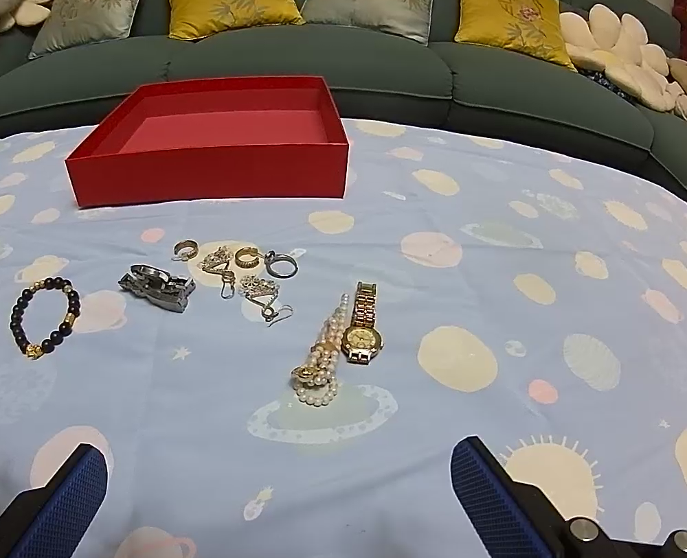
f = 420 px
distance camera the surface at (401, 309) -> 26.1 centimetres
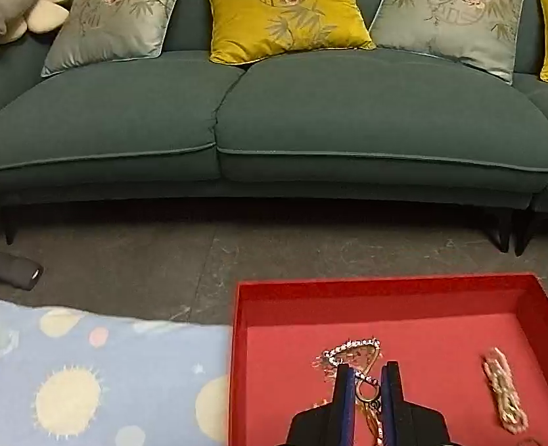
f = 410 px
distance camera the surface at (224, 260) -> 96.3 centimetres
